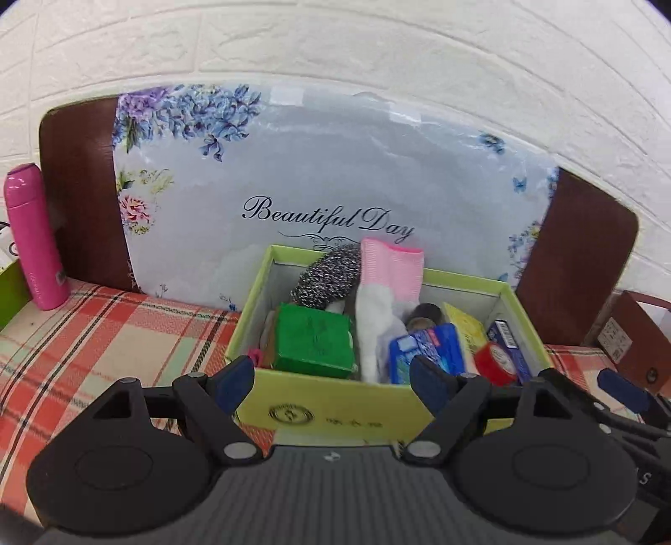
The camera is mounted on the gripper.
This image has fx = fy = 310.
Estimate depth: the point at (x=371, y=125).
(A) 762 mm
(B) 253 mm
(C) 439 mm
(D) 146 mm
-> B
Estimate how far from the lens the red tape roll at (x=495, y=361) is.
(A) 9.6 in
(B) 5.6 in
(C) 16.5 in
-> A
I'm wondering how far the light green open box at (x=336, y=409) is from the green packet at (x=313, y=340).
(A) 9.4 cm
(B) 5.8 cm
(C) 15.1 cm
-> B
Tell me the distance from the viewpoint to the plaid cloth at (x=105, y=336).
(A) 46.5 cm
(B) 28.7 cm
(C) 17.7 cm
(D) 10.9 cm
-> B
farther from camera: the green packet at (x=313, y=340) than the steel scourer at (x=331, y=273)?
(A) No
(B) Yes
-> A
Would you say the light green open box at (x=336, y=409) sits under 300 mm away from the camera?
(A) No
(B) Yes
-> B
